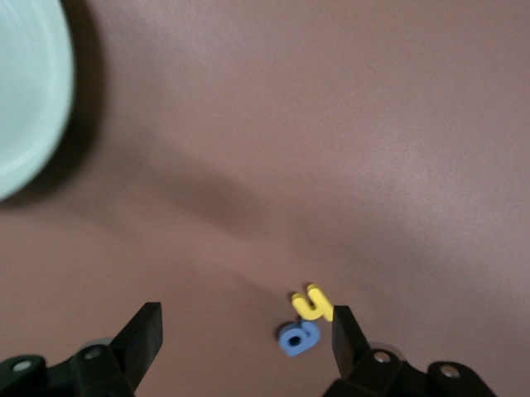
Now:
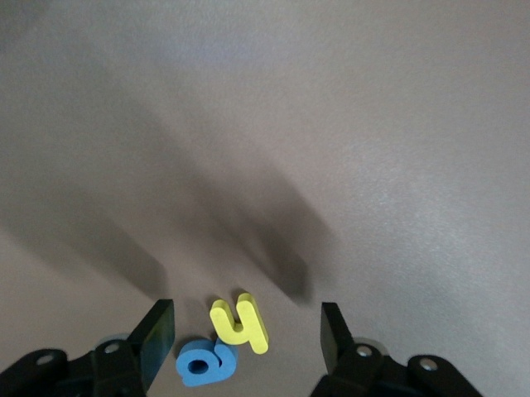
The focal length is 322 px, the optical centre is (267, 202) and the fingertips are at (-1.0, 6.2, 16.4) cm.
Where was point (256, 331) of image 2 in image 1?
[326, 307]
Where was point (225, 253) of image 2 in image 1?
[291, 261]
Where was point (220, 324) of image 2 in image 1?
[301, 308]
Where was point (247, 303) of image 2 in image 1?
[314, 290]
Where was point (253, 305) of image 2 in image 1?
[318, 290]
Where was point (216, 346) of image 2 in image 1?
[302, 323]
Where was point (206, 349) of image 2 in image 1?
[297, 327]
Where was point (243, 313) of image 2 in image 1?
[314, 297]
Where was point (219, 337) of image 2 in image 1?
[302, 317]
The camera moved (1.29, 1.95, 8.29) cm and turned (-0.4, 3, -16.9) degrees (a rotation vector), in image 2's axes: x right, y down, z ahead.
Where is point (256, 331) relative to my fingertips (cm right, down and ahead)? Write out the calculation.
In image 1: (326, 307)
Lens distortion: small
Corrected for the turn = (326, 307) rotated by (0.4, -3, 16.9) degrees = (276, 314)
Disparity in x = 276 − 256 = 20 px
Pixels from centre = 276 − 267 = 9 px
Depth = (focal length × move right − pixels from centre × move ahead) / disparity = (322 × 1.29 − 9 × 8.29) / 20 = (415.38 − 74.61) / 20 = 340.77 / 20 = 17.0 cm
Right of the camera = (x − centre x) × depth / focal length = (256 − 267) × 17.0 / 322 = -0.6 cm
Down from the camera = (y − centre y) × depth / focal length = (331 − 202) × 17.0 / 322 = 6.8 cm
From the fingertips = (right, down, depth) − fingertips = (-0.6, 6.8, 17.0) − (-1.0, 6.2, 16.4) = (0.4, 0.6, 0.6) cm
If I closed now, would that point be between the fingertips? maybe
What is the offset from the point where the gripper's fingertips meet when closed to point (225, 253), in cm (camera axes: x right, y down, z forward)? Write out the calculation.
In image 1: (291, 261)
Lens distortion: small
Corrected for the turn = (291, 261) rotated by (0.4, -3, 16.9) degrees = (257, 261)
Disparity in x = 257 − 225 = 32 px
Pixels from centre = 257 − 267 = -10 px
Depth = (focal length × move right − pixels from centre × move ahead) / disparity = (322 × 1.29 − (-10) × 8.29) / 32 = (415.38 − (-82.9)) / 32 = 498.28 / 32 = 15.6 cm
Right of the camera = (x − centre x) × depth / focal length = (225 − 267) × 15.6 / 322 = -2.0 cm
Down from the camera = (y − centre y) × depth / focal length = (253 − 202) × 15.6 / 322 = 2.5 cm
From the fingertips = (right, down, depth) − fingertips = (-2.0, 2.5, 15.6) − (-1.0, 6.2, 16.4) = (-1.0, -3.7, -0.8) cm
If I closed now, would that point be between the fingertips? no
